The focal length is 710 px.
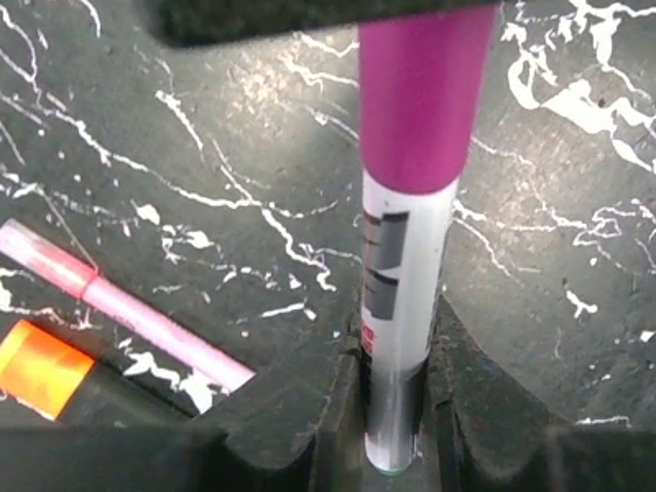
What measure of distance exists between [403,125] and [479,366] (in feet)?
0.145

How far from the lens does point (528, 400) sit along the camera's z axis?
0.283 feet

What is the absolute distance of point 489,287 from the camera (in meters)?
0.299

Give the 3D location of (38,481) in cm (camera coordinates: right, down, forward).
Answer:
(-1.3, 1.1, 3.5)

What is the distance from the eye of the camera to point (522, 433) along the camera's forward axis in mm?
74

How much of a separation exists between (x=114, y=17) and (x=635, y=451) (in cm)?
28.3

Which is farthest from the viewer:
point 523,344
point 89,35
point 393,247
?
point 523,344

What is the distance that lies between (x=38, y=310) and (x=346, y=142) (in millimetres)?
140

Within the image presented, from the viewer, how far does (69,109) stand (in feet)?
0.937

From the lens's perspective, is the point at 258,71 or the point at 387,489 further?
the point at 387,489

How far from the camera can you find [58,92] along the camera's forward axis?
0.934 ft

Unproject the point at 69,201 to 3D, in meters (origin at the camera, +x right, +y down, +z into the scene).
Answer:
(-0.101, -0.018, 0.292)

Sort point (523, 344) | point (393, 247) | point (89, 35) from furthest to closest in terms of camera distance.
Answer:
point (523, 344) → point (89, 35) → point (393, 247)

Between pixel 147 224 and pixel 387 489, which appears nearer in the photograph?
pixel 147 224

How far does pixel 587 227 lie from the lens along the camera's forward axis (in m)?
0.295

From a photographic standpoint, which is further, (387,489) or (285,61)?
(387,489)

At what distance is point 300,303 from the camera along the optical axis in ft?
0.982

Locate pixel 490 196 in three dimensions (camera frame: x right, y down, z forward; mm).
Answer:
(69, -21, 292)

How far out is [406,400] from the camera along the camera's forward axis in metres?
0.112

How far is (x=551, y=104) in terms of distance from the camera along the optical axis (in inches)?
11.27

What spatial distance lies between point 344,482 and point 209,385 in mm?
223

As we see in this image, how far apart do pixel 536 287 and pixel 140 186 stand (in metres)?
0.169

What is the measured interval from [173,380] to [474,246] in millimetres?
137
